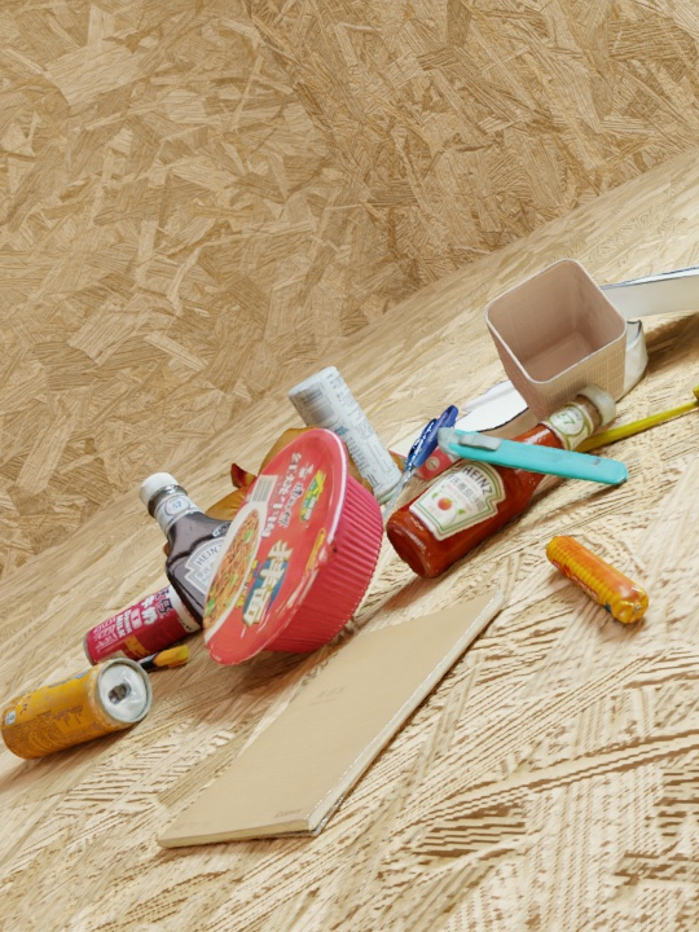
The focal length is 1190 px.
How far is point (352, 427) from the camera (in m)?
1.199
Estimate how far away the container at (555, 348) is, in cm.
97.8
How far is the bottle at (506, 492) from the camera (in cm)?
91.0
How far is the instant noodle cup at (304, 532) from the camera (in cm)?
90.6
